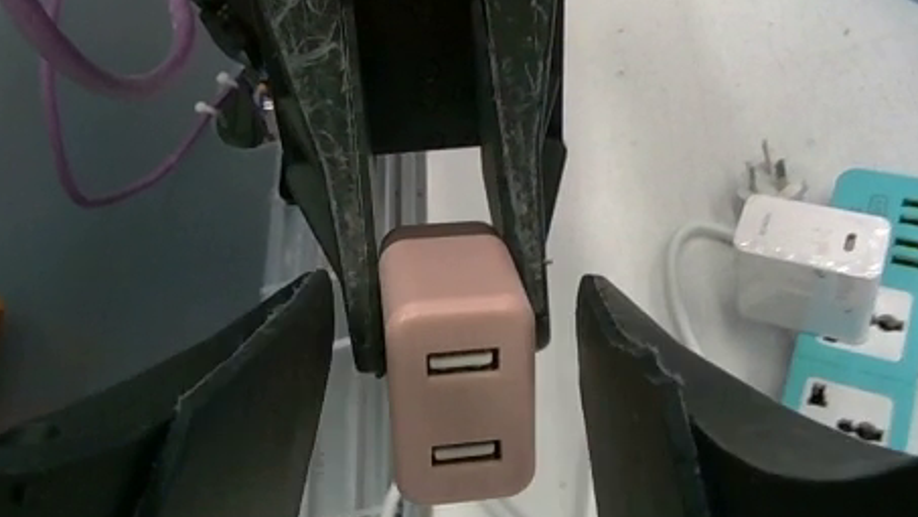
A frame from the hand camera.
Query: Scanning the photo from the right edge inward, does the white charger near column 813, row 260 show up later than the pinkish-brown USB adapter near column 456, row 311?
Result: no
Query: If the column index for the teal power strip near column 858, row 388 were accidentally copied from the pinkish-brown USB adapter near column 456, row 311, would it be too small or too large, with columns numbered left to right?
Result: too small
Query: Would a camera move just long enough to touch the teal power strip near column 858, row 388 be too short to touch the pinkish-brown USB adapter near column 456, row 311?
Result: no
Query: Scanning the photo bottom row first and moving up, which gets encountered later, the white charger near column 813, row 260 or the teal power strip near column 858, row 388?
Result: the white charger
